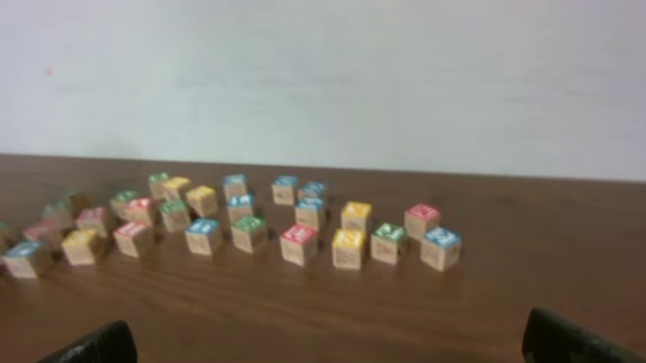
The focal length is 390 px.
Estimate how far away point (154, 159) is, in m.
0.732
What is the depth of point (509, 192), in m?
0.536
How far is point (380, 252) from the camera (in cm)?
41.8
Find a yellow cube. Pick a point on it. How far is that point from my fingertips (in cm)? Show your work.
Where the fingertips would meet: pixel (319, 352), depth ≈ 9.5 cm
Yellow cube: pixel (356, 211), depth ≈ 45.9 cm
Ahead = object depth − fingertip depth = 45.9 − 9.5 = 36.4 cm
Right of the fingertips ≈ 4.4 cm
Down from the fingertips ≈ -3.5 cm
Distance = √(ahead² + right² + down²) = √(36.4² + 4.4² + (-3.5)²) = 36.8 cm
